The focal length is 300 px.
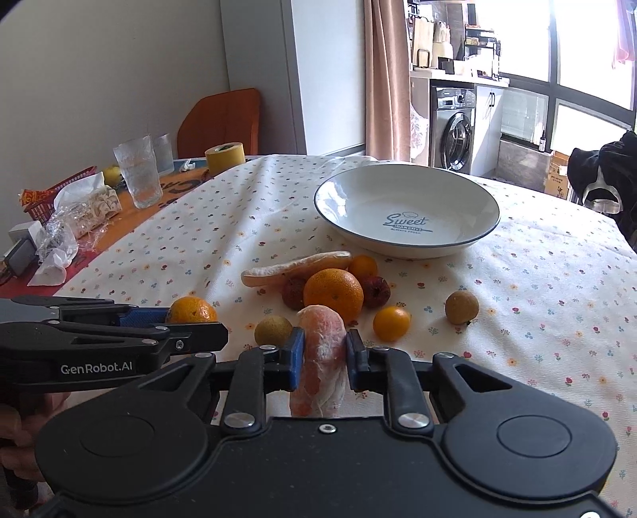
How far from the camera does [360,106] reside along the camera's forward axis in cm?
111.7

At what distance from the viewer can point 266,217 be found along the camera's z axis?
36.5 centimetres

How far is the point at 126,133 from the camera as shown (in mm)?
968

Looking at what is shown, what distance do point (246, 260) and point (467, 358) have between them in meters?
0.23

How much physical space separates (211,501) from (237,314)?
213 mm

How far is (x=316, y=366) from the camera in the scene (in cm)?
11.5

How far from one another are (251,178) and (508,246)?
0.41m

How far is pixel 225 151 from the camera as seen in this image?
526 mm

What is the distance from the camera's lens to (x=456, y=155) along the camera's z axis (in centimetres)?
175.2

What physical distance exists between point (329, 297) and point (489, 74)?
2.71 m

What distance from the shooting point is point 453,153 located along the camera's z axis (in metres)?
1.71

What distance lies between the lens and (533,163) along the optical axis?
2085 mm

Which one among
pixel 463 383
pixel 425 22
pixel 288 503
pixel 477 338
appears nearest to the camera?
pixel 288 503

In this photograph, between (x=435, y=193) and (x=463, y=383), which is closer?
(x=463, y=383)

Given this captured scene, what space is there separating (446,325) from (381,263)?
92 mm

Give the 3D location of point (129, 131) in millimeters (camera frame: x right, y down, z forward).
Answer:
(-849, -566, 979)

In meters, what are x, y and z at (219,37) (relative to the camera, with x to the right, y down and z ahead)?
(-0.507, -1.063, 1.031)

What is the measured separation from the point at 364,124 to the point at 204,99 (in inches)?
28.88

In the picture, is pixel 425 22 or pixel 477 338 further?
pixel 425 22

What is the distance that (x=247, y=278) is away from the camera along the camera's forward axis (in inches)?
9.28

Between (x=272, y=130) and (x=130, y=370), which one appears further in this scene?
(x=272, y=130)

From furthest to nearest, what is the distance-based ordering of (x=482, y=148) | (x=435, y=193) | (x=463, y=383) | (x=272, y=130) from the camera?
(x=482, y=148)
(x=272, y=130)
(x=435, y=193)
(x=463, y=383)

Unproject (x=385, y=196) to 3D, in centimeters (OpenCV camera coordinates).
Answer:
(7.6, -8.7, 37.6)
